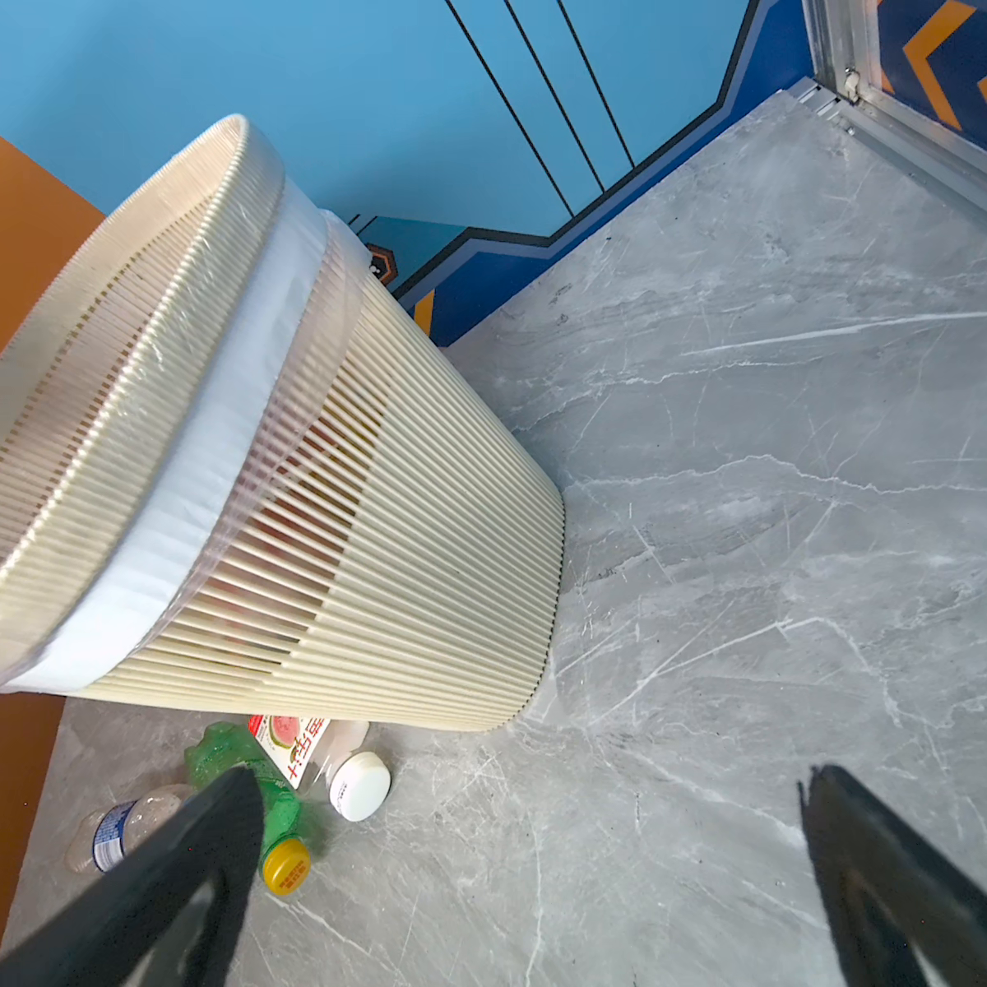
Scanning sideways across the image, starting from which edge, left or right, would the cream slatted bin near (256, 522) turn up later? Right
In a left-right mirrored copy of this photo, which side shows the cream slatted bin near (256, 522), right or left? Right
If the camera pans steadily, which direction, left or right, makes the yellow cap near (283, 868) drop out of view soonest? Right
